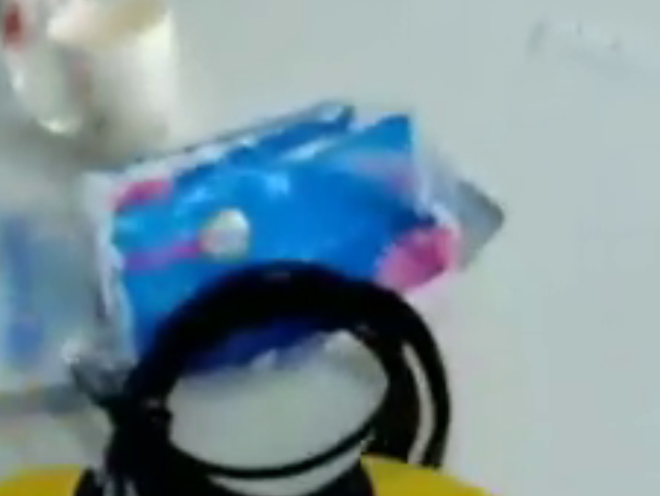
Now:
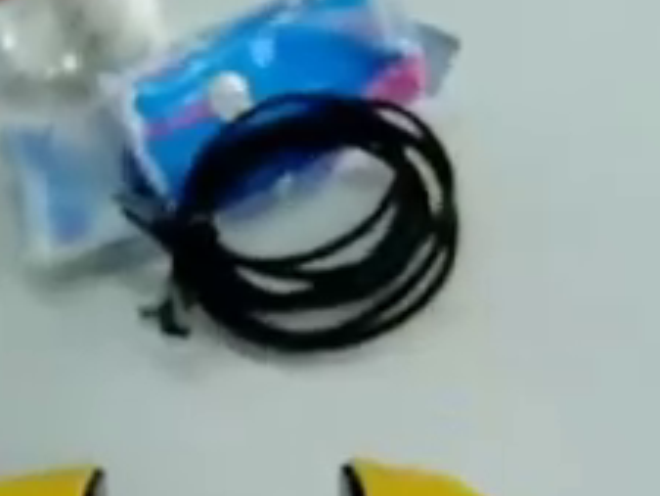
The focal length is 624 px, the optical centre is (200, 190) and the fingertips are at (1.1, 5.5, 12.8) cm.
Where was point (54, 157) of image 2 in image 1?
[28, 255]
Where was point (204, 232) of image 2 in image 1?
[155, 420]
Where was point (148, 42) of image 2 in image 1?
[162, 128]
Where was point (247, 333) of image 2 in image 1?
out of view
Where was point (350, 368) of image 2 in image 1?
out of view
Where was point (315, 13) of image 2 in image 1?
[346, 149]
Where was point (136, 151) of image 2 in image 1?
[103, 291]
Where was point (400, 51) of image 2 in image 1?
[433, 216]
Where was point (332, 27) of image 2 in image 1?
[362, 172]
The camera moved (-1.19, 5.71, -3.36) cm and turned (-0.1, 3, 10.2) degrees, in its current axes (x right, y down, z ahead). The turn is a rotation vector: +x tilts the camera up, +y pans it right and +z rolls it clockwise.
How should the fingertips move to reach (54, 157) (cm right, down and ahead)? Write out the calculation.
Match in image 1: (28, 255)
Lens distortion: small
Corrected for the turn = (28, 255) rotated by (0.1, -3, -10.2) degrees = (7, 288)
Disparity in y = 288 - 157 = 131 px
Pixels from centre = 288 - 190 = 98 px
Depth = (focal length * move down - pixels from centre * move ahead) / disparity = (624 * 5.71 - 98 * (-3.36)) / 131 = (3563.04 - (-329.28)) / 131 = 3892.32 / 131 = 29.7 cm
Right of the camera ~ -7.1 cm
Down from the camera ~ -1.6 cm
Offset = (right, down, depth) - fingertips = (-7.1, -1.6, 29.7) - (1.1, 5.5, 12.8) = (-8.2, -7.1, 16.9) cm
Between the fingers? no
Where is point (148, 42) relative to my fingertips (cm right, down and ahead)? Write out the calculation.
Match in image 1: (162, 128)
Lens distortion: small
Corrected for the turn = (162, 128) rotated by (0.1, -3, -10.2) degrees = (119, 137)
Disparity in y = 137 - 42 = 95 px
Pixels from centre = 137 - 190 = -53 px
Depth = (focal length * move down - pixels from centre * move ahead) / disparity = (624 * 5.71 - (-53) * (-3.36)) / 95 = (3563.04 - 178.08) / 95 = 3384.96 / 95 = 35.6 cm
Right of the camera ~ -3.0 cm
Down from the camera ~ -8.6 cm
Offset = (right, down, depth) - fingertips = (-3.0, -8.6, 35.6) - (1.1, 5.5, 12.8) = (-4.1, -14.1, 22.8) cm
Between the fingers? no
